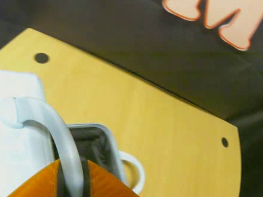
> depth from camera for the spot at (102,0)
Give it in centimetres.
45.4 centimetres.
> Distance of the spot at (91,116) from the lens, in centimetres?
51.1 centimetres.
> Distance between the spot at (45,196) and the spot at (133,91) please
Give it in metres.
0.577 metres.
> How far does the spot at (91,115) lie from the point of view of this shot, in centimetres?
51.4 centimetres.
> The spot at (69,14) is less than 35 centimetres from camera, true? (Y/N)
N.
